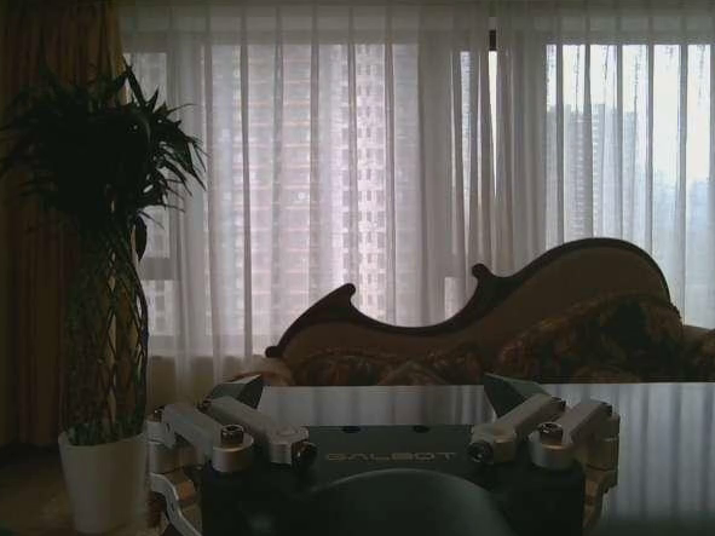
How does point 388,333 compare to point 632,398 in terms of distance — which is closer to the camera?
point 632,398

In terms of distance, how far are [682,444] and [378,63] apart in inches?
94.55

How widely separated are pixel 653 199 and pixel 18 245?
3.298m

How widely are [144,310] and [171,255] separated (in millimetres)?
730

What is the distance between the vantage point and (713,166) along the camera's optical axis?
260.1cm

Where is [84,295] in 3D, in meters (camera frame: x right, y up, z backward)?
(-1.048, -0.107, -1.798)

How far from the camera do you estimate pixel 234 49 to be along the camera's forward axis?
2.491 metres

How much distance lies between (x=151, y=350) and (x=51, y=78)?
4.664 ft

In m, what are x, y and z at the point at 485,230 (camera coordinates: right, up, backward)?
(0.686, 0.200, -2.570)

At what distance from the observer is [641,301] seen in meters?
1.723

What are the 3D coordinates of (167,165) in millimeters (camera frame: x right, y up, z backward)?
(-800, 432, -1994)

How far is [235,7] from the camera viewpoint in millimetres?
2484

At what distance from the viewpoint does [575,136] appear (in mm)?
2589

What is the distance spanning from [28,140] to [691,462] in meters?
1.995

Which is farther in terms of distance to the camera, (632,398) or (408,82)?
(408,82)

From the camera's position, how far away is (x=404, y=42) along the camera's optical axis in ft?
8.277

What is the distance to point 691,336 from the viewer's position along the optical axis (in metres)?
1.710

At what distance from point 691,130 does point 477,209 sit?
1245mm

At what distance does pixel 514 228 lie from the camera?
257.6cm

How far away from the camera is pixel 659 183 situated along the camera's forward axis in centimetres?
259.6

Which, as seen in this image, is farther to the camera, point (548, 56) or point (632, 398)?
point (548, 56)
